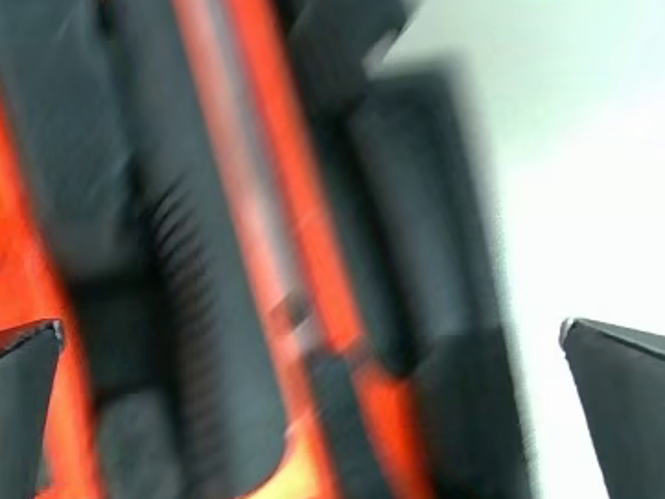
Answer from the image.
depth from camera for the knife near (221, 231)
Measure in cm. roughly 11.3 centimetres
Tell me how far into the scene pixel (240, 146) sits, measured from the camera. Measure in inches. roughly 4.6 inches
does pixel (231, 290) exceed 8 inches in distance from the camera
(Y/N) N
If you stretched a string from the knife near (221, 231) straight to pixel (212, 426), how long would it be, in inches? roughly 1.2 inches
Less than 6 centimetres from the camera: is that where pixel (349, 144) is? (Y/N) N
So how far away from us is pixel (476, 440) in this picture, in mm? roughly 115 millimetres
